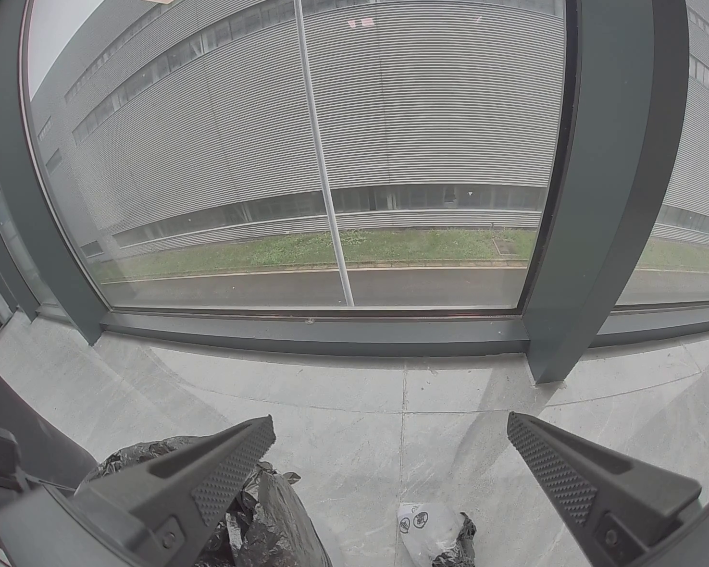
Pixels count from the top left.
Query: farther from camera: the spot at pixel 424,476 or the spot at pixel 496,318?
Result: The spot at pixel 496,318.
Query: How far away from the viewer does the spot at pixel 412,256 sit?
Result: Approx. 17.6 inches.
Query: I'd like the distance from the camera to the spot at pixel 526,277.
Result: Approx. 16.7 inches.
Query: From this vantage point, how far off is the spot at pixel 416,183?
Result: Approx. 14.5 inches.
Query: Along the viewing direction, how far away is the spot at pixel 315,287?
Result: Approx. 20.8 inches.
